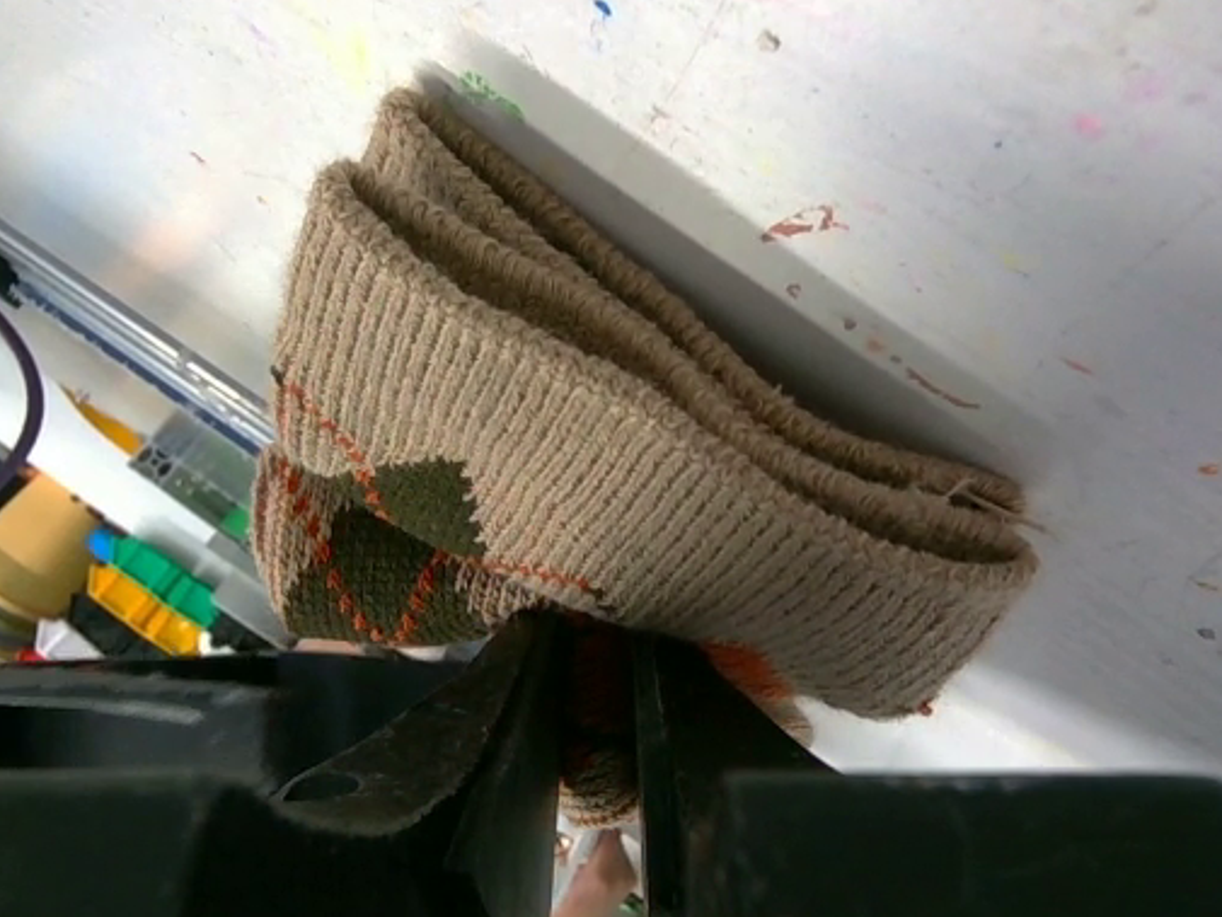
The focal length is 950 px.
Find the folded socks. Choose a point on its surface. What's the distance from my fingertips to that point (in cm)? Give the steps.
Where the fingertips would meet: pixel (603, 599), depth: about 14.9 cm
Folded socks: pixel (618, 475), depth: about 8.7 cm
Ahead = object depth - fingertip depth = 8.7 - 14.9 = -6.2 cm
Right of the fingertips: about 0.4 cm
Down from the fingertips: about -1.9 cm
Total distance = sqrt(ahead^2 + right^2 + down^2) = sqrt((-6.2)^2 + 0.4^2 + (-1.9)^2) = 6.5 cm
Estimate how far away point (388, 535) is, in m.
0.117
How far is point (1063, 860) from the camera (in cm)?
3.2
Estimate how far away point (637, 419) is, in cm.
8.3
